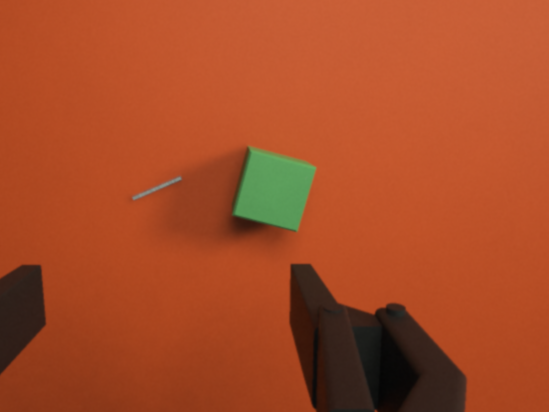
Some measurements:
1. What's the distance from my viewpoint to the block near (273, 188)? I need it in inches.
Around 9.5 inches.
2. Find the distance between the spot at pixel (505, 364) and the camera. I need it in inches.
Around 12.4 inches.
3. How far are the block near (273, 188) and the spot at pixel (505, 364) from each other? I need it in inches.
Around 7.9 inches.
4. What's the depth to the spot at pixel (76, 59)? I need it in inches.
Around 9.9 inches.
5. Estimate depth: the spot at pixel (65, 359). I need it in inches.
Around 11.3 inches.
